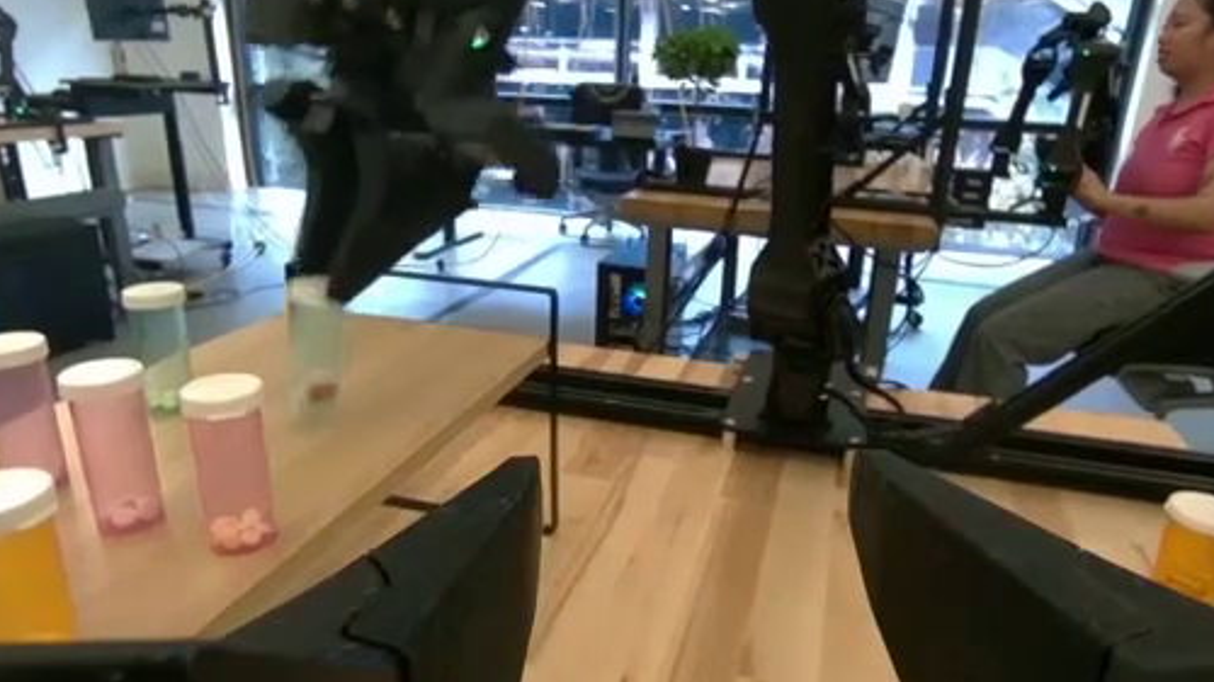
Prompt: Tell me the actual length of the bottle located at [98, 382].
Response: 6.6 centimeters

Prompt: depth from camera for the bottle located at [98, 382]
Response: 27.9 centimeters

